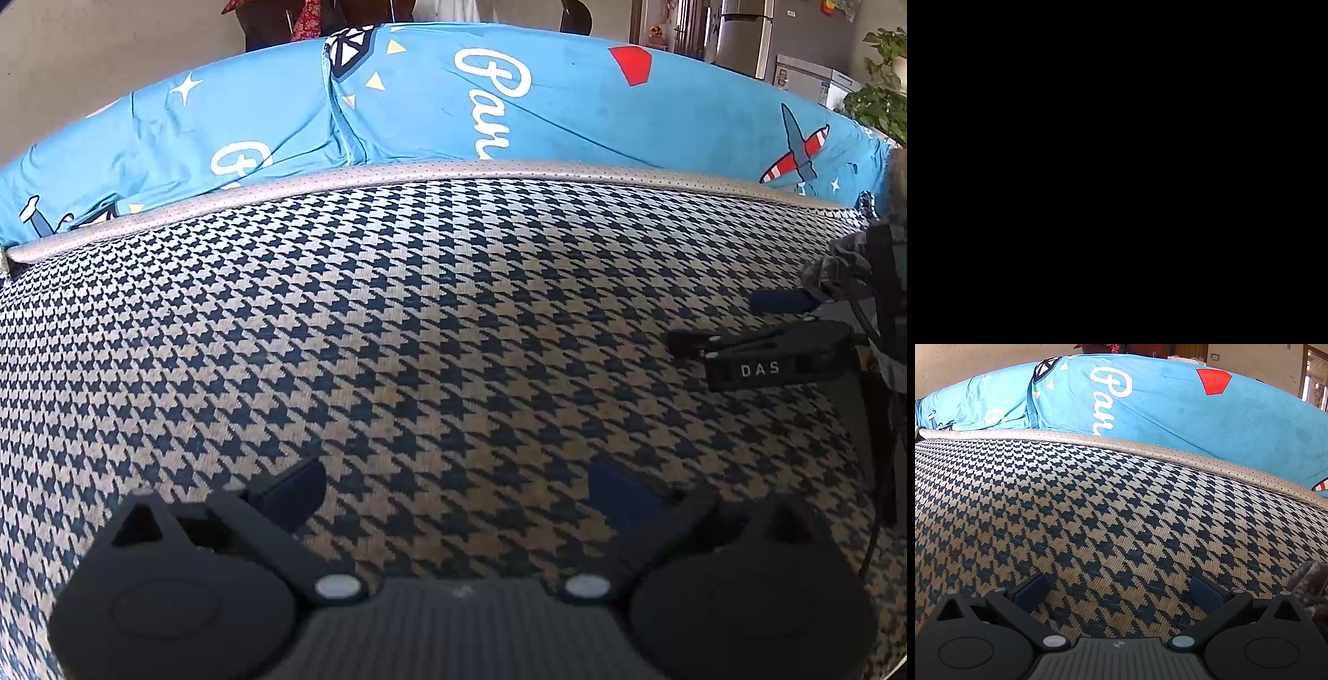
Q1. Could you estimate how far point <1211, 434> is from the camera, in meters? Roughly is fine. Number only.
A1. 0.29

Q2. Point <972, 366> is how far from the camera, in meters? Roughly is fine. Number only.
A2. 0.91

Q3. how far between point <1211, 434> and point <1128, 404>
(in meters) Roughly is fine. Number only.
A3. 0.14

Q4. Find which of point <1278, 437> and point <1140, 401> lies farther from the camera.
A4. point <1140, 401>

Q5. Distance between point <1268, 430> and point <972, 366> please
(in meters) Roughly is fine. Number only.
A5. 1.56

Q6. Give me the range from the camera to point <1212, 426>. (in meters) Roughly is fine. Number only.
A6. 0.29

